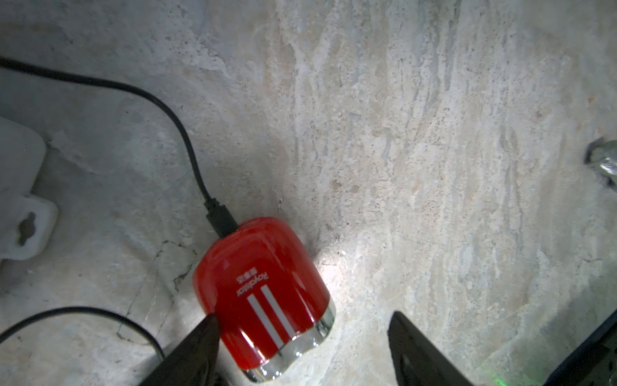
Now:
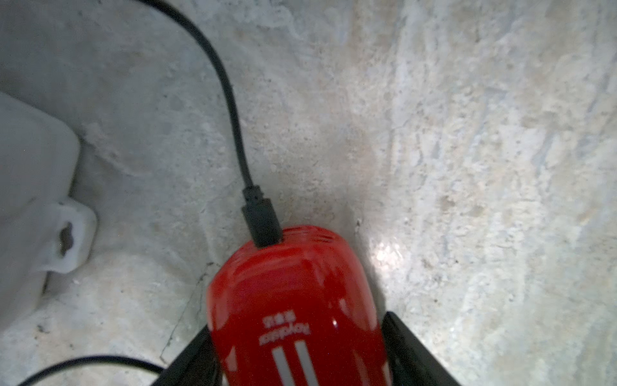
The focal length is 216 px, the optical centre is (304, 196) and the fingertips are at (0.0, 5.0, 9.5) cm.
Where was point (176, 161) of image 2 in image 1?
[135, 160]
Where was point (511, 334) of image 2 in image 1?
[388, 271]
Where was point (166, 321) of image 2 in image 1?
[123, 298]
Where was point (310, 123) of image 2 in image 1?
[241, 133]
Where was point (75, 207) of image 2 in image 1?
[39, 200]
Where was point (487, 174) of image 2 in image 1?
[357, 165]
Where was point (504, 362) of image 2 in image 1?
[387, 292]
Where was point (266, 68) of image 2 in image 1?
[207, 95]
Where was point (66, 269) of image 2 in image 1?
[25, 256]
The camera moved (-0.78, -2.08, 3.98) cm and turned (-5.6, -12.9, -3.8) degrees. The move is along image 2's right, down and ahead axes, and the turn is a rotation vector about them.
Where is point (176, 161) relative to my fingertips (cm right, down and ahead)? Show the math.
Same point in image 1: (135, 160)
Lens distortion: small
Without the rotation = (135, 160) rotated by (5.6, 12.9, 3.8) degrees = (203, 136)
Parallax in x = 203 - 176 = 27 px
Pixels from centre = 203 - 304 = -101 px
Depth = (focal length × move right - pixels from centre × move ahead) / parallax = (216 × (-0.78) - (-101) × 3.98) / 27 = (-168.48 - (-401.98)) / 27 = 233.5 / 27 = 8.6 cm
Right of the camera = (x - centre x) × depth / focal length = (176 - 304) × 8.6 / 216 = -5.1 cm
Down from the camera = (y - centre y) × depth / focal length = (161 - 196) × 8.6 / 216 = -1.4 cm
Offset = (right, down, depth) - fingertips = (-5.1, -1.4, 8.6) - (0.0, 5.0, 9.5) = (-5.1, -6.4, -0.9) cm
Would the fingertips close on that exact spot? no
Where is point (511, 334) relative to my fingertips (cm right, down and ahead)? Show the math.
Same point in image 1: (388, 271)
Lens distortion: small
Without the rotation = (388, 271) rotated by (5.6, 12.9, 3.8) degrees = (441, 263)
Parallax in y = 263 - 334 = -71 px
Pixels from centre = 263 - 196 = 67 px
Depth = (focal length × move down - pixels from centre × move ahead) / parallax = (216 × (-2.08) - 67 × 3.98) / (-71) = (-449.28 - 266.66) / (-71) = -715.94 / (-71) = 10.1 cm
Right of the camera ≈ 9.7 cm
Down from the camera ≈ 6.0 cm
Offset = (right, down, depth) - fingertips = (9.7, 6.0, 10.1) - (0.0, 5.0, 9.5) = (9.7, 1.0, 0.6) cm
Would the fingertips close on that exact spot? no
